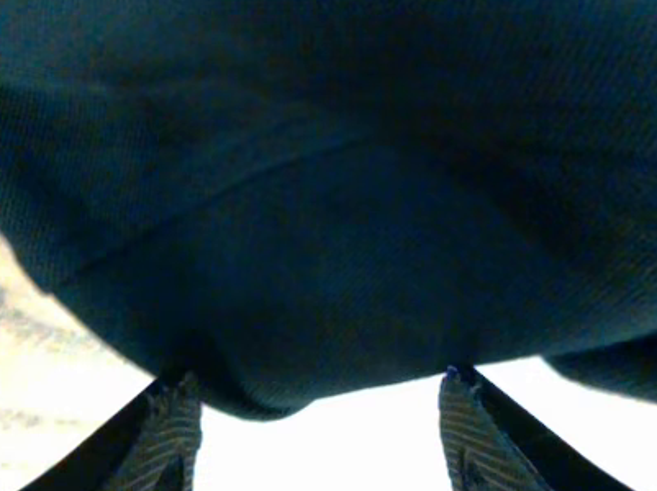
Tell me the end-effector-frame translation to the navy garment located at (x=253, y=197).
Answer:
0.5 in to the left, then 1.1 in up, then 0.8 in forward.
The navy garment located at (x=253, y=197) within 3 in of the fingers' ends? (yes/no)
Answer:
Yes.
